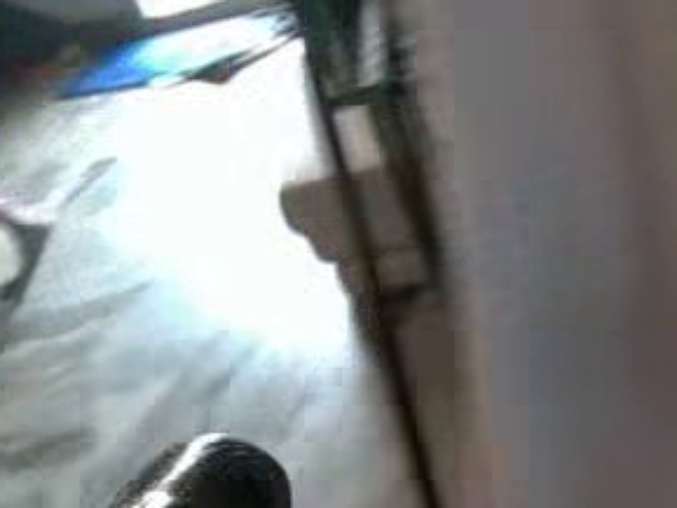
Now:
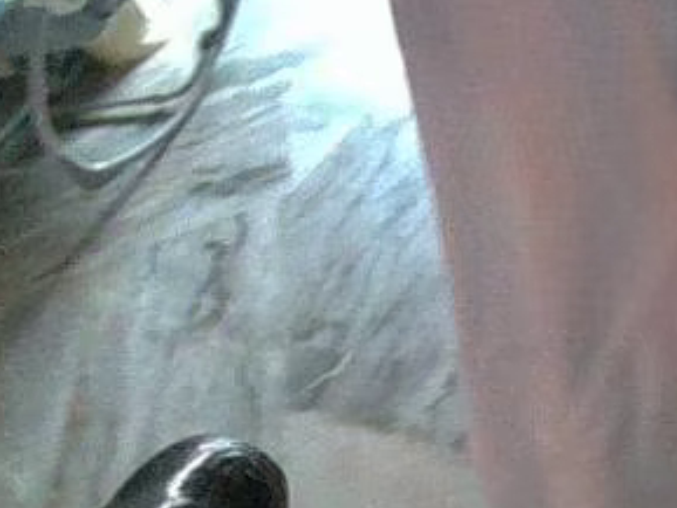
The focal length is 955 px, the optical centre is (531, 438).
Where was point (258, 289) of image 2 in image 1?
out of view
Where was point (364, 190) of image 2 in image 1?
hidden
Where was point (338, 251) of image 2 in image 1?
out of view
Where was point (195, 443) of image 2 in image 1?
on the gripper
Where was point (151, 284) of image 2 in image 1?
out of view
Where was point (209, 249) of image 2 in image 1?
out of view
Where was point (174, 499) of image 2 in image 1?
on the gripper
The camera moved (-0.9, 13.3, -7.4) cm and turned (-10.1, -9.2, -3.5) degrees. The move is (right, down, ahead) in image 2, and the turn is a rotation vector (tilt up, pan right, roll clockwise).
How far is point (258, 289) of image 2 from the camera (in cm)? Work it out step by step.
Same point in image 1: out of view, so can't triangulate
Depth ≈ 120.4 cm
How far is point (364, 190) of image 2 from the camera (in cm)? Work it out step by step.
Same point in image 1: hidden, so can't triangulate
Depth ≈ 127.0 cm
